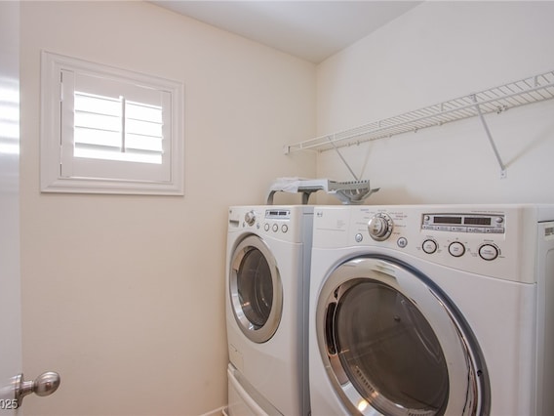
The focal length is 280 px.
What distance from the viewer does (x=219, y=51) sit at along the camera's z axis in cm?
184

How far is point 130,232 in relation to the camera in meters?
1.54

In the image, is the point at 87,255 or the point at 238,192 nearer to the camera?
the point at 87,255

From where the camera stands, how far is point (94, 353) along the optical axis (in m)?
1.45

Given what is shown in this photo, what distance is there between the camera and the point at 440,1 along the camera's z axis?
1511mm

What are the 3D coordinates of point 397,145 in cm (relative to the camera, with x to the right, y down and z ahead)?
(73, -38, 173)

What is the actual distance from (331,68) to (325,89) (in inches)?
5.9

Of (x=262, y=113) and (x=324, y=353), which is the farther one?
(x=262, y=113)

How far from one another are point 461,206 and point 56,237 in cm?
169

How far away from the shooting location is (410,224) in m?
0.85

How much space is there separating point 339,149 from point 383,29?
31.0 inches

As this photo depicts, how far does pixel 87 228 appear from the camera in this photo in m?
1.44

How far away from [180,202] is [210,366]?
1041mm

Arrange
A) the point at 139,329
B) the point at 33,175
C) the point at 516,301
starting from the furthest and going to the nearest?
the point at 139,329, the point at 33,175, the point at 516,301

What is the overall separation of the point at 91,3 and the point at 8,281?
1.53 meters

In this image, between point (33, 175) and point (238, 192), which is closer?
point (33, 175)

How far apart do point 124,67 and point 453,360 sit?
190 centimetres

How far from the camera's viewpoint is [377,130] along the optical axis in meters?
1.64

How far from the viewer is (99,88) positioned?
4.80 ft

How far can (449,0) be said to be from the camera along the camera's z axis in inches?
57.9

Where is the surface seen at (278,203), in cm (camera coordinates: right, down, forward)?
(1, -3, 209)

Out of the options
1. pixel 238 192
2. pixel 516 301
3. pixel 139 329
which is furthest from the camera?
pixel 238 192

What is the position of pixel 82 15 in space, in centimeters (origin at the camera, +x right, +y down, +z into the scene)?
(-99, -98, 143)
